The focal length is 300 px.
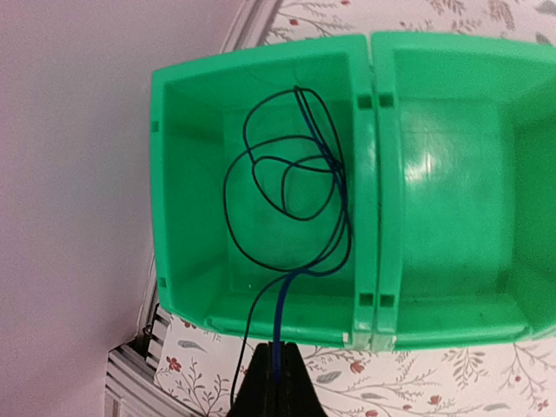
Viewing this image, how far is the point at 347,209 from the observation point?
0.201 meters

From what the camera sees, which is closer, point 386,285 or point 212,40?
point 386,285

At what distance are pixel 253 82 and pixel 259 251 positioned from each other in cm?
12.4

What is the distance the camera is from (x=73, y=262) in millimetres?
208

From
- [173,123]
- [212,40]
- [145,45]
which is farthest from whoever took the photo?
[212,40]

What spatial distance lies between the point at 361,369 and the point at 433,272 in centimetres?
9.9

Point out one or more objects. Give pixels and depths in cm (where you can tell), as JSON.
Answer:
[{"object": "green bin", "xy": [369, 191], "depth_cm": 12.3}, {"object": "thin blue cable", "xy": [279, 316]}]

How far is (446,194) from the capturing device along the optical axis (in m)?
0.181

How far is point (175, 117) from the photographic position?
0.530 feet

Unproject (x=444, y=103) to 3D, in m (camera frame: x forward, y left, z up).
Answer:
(0.175, -0.118, 0.070)

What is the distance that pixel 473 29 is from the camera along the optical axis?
16.4 cm

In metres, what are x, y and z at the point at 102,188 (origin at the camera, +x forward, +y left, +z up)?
(0.211, 0.140, 0.013)

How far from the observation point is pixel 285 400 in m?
0.063

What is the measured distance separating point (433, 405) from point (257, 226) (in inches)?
8.70

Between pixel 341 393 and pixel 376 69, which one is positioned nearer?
pixel 376 69

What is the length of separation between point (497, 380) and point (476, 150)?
195 mm

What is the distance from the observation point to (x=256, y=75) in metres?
0.149

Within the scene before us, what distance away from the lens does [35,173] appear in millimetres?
147
